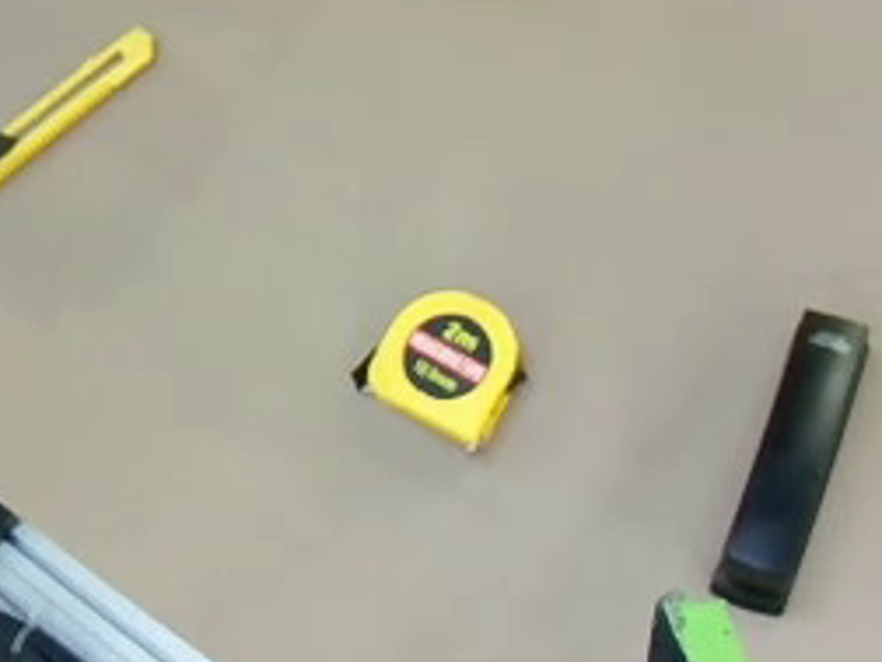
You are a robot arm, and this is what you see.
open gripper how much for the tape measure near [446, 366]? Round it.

6 centimetres

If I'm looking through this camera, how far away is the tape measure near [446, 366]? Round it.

53 centimetres

